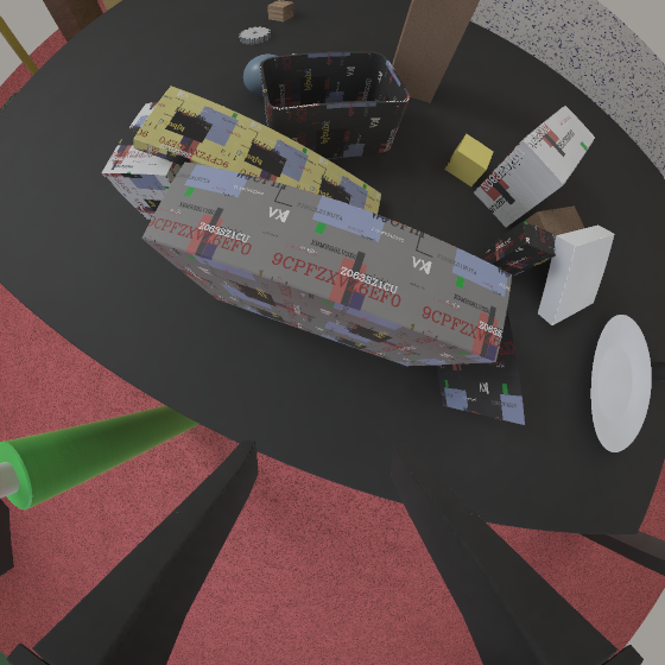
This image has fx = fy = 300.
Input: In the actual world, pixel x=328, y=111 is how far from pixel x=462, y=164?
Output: 6.1 inches
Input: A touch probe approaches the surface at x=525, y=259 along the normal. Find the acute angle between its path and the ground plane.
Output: 0°
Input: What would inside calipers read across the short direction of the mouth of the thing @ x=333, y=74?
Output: 3.5 inches
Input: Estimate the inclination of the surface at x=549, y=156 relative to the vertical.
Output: 89°
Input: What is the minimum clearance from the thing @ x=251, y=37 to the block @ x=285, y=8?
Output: 2.0 inches
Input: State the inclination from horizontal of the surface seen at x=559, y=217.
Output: 0°
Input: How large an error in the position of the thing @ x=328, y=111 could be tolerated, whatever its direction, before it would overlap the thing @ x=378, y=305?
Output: 4.2 inches
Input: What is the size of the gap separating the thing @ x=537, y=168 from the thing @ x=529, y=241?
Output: 1.4 inches
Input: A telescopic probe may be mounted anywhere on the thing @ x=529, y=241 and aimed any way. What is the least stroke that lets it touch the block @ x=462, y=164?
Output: 3.1 inches
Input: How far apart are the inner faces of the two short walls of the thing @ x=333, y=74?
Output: 4.9 inches
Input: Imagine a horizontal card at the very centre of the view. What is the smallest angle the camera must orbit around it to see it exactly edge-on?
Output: 82°
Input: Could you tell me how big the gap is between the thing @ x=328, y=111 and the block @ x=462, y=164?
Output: 2.6 inches
